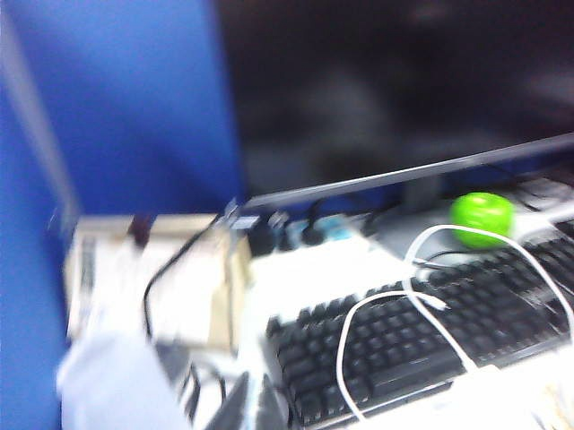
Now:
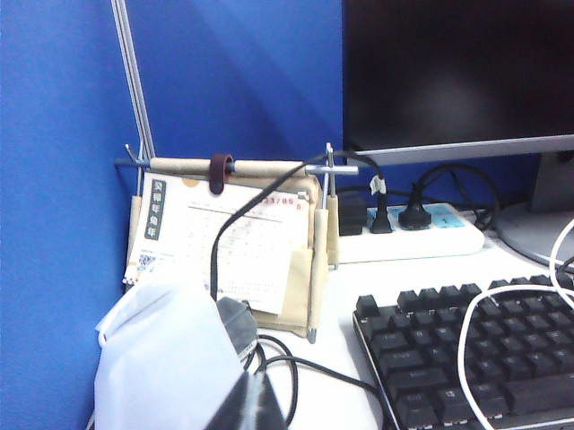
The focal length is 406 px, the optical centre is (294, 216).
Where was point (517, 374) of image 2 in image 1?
[377, 367]
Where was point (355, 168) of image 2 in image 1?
[256, 218]
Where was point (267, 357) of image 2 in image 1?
[200, 378]
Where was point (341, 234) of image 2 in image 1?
[254, 255]
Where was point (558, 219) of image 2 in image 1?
[422, 220]
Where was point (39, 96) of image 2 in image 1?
out of view
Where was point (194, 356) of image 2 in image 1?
[141, 398]
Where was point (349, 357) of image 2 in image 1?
[265, 366]
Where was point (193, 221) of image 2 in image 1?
[123, 274]
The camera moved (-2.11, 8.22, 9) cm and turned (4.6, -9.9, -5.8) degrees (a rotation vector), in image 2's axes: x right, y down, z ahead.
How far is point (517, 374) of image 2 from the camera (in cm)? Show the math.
Match in image 1: (377, 367)
Lens distortion: small
Corrected for the turn = (377, 367) rotated by (-4.6, 9.9, 5.8) degrees = (439, 426)
Disparity in x = 439 - 517 = -78 px
Pixels from centre = 439 - 294 = 145 px
Depth = (focal length × move right - pixels from centre × move ahead) / disparity = (406 × (-2.11) - 145 × 9) / (-78) = (-856.66 - 1305) / (-78) = -2161.66 / (-78) = 27.7 cm
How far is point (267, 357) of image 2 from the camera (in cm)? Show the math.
Match in image 1: (200, 378)
Lens distortion: small
Corrected for the turn = (200, 378) rotated by (-4.6, 9.9, 5.8) degrees = (252, 405)
Disparity in y = 405 - 357 = 48 px
Pixels from centre = 405 - 216 = 189 px
Depth = (focal length × move down - pixels from centre × move ahead) / disparity = (406 × 8.22 - 189 × 9) / 48 = (3337.32 - 1701) / 48 = 1636.32 / 48 = 34.1 cm
